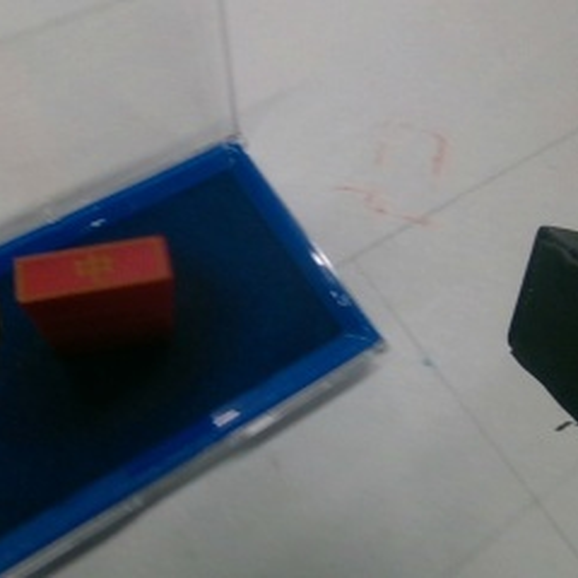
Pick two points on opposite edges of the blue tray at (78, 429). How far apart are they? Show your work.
True size: about 8.3 cm
Edge pixels: (15, 242), (166, 477)
Size in the image = sqrt((166 - 15)^2 + (477 - 242)^2) = 279 px
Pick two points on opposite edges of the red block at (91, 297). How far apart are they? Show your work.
True size: about 3.3 cm
Edge pixels: (25, 308), (172, 286)
Size in the image = sqrt((172 - 25)^2 + (308 - 286)^2) = 149 px
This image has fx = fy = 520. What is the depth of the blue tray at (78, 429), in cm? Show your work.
Depth = focal length * true size / size in the image = 520 * 8.3 / 279 = 15.5 cm
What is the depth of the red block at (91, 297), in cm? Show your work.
Depth = focal length * true size / size in the image = 520 * 3.3 / 149 = 11.5 cm
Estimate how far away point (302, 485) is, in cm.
15.2
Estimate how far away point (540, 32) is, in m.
0.233
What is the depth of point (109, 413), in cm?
14.3
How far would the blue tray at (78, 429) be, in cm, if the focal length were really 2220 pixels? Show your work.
Depth = focal length * true size / size in the image = 2220 * 8.3 / 279 = 66.0 cm
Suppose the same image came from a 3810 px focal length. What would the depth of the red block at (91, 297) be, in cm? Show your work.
Depth = focal length * true size / size in the image = 3810 * 3.3 / 149 = 84.4 cm
